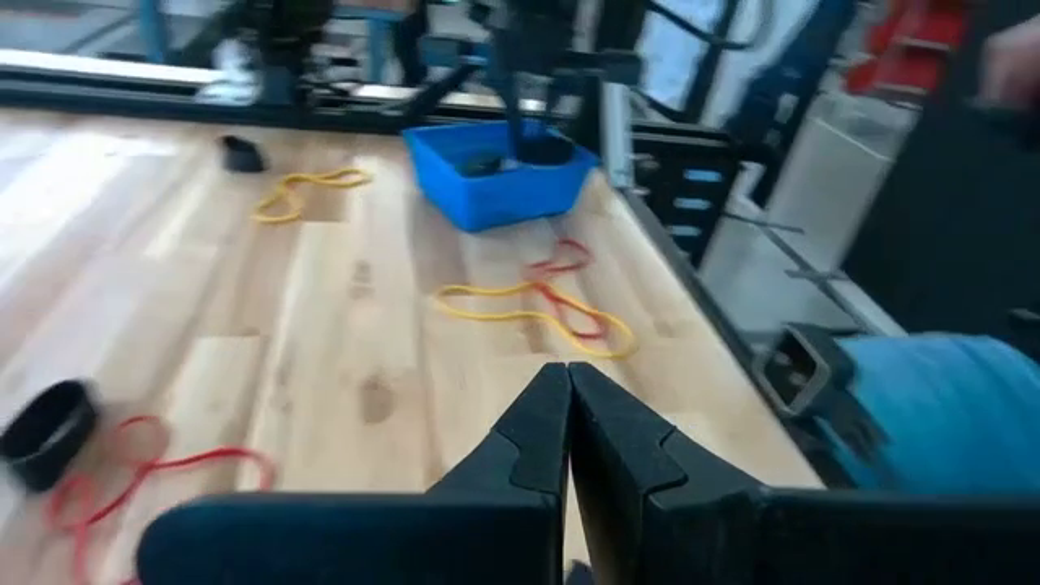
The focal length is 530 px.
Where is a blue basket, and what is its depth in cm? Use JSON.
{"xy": [528, 192], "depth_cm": 47.0}
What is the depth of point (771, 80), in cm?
66.7
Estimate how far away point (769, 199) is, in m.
2.62
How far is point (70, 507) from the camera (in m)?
0.23
